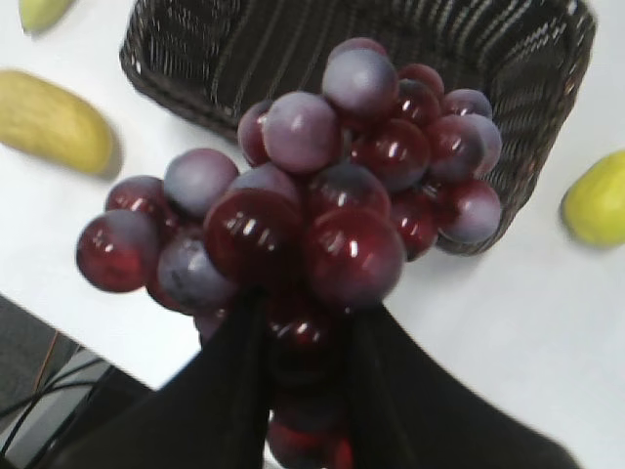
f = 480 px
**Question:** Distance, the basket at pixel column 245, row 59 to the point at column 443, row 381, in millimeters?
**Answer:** 423

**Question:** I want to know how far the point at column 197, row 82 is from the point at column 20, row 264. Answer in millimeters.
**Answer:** 234

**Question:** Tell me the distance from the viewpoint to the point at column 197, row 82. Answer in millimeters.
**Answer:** 441

